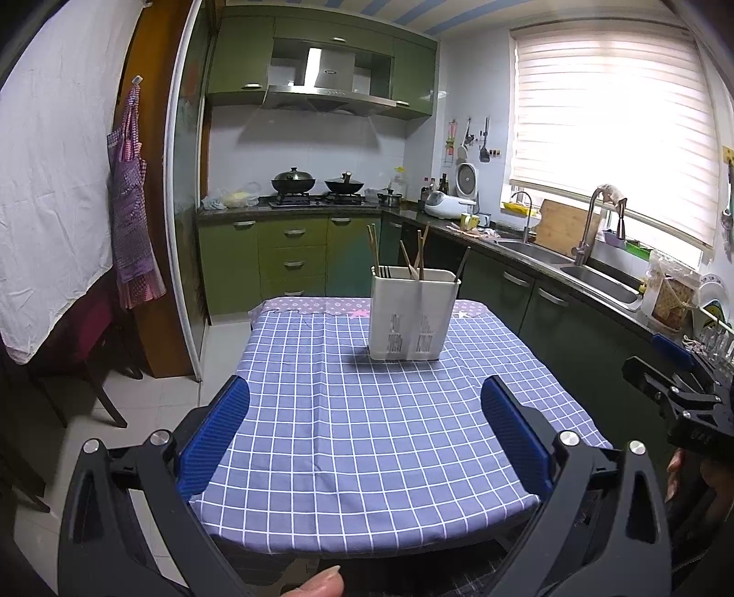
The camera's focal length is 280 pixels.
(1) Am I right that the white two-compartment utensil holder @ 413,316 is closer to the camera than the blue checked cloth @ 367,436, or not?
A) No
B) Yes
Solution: A) No
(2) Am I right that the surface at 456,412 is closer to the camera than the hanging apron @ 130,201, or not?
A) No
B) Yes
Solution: B) Yes
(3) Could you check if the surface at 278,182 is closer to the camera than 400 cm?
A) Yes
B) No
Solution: A) Yes
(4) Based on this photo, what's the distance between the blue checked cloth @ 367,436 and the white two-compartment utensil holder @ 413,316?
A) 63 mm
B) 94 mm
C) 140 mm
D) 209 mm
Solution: D) 209 mm
